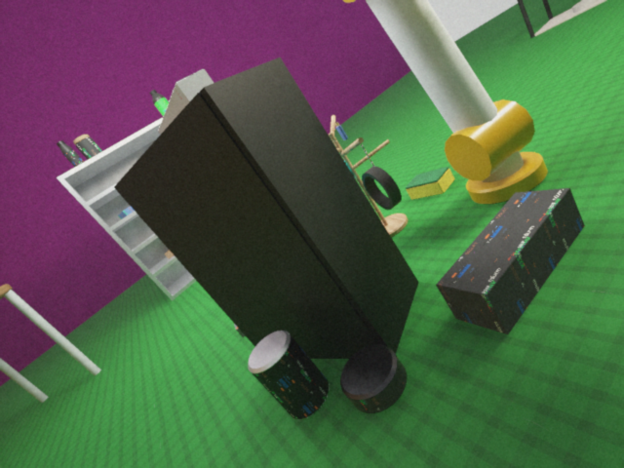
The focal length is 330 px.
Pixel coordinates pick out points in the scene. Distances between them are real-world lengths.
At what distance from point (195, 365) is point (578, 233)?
2.731 feet

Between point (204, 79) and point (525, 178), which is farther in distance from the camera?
point (525, 178)

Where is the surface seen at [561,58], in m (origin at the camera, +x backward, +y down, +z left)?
(-1.153, -0.615, -0.875)

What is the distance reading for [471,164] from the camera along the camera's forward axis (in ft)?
2.079

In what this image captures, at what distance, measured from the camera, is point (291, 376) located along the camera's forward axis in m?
0.445

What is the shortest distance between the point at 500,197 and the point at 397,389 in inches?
16.76

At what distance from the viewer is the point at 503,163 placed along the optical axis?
61.7 cm

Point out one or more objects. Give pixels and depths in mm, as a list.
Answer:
- can [289,374]: 444 mm
- box [512,258]: 397 mm
- sponge [430,183]: 821 mm

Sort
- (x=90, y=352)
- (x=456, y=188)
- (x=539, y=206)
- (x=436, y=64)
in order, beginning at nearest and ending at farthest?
1. (x=539, y=206)
2. (x=436, y=64)
3. (x=456, y=188)
4. (x=90, y=352)

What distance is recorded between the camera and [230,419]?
0.568 meters

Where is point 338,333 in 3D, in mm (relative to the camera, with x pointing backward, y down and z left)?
(-494, 150, -40)

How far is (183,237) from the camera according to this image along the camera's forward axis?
0.533 metres

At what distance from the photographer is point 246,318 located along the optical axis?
60.0 cm

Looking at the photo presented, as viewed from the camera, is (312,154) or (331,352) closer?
(312,154)

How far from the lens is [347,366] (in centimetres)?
45.7

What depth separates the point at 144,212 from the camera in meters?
0.542

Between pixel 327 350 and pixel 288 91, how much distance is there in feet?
1.313

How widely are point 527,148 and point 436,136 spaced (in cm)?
54.6
